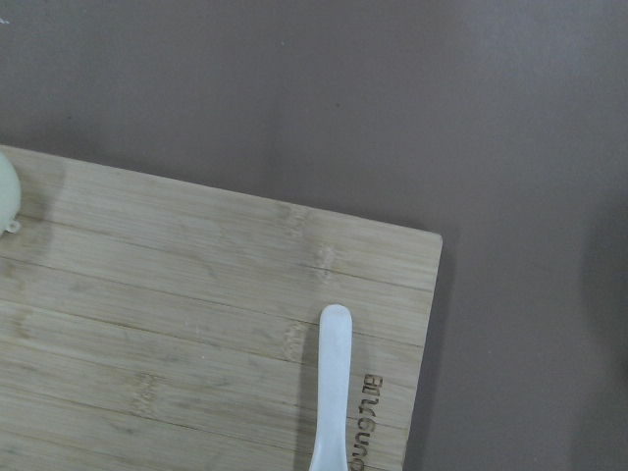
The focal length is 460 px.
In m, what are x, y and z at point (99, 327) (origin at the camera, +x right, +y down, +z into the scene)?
(-0.117, 0.049, 0.249)

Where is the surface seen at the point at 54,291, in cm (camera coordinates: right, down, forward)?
(-14.4, 3.0, 25.2)

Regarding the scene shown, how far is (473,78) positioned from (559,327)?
6.29 inches

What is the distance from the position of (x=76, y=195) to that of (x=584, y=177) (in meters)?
0.302

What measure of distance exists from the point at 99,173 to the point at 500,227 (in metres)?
0.237

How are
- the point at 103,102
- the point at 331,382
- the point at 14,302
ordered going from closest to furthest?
1. the point at 331,382
2. the point at 14,302
3. the point at 103,102

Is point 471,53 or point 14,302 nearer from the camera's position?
point 14,302

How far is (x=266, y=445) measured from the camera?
0.242 metres

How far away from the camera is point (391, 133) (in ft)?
0.924

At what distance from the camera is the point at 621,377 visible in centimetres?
26.4

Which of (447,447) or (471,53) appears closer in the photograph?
(447,447)

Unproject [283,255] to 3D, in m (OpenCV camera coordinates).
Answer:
(-0.018, 0.010, 0.256)

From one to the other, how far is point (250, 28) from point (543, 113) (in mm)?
191

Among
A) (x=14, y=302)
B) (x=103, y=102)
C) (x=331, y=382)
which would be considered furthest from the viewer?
(x=103, y=102)

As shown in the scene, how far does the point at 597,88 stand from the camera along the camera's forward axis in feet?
0.939

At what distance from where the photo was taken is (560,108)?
0.933 ft

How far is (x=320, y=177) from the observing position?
278 mm

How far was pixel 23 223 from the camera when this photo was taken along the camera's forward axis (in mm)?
256

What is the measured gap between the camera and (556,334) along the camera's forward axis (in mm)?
267

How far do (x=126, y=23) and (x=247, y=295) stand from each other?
0.628 ft

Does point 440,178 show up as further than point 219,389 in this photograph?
Yes

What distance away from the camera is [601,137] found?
0.282 m
